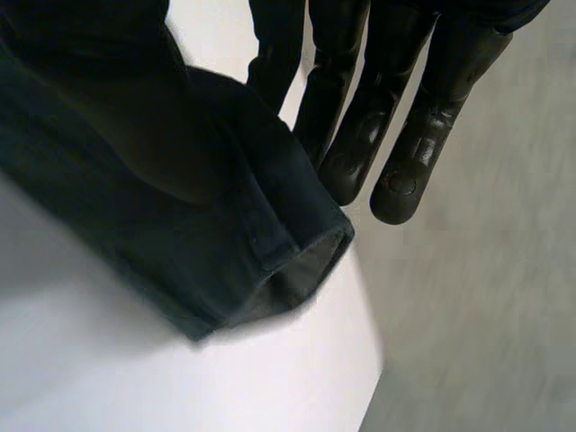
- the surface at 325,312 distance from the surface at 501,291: 30.9 centimeters
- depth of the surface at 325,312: 49.8 centimeters
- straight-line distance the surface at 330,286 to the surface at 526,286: 31.7 centimeters
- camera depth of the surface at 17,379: 18.1 centimeters
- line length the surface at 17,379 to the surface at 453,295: 61.0 centimeters
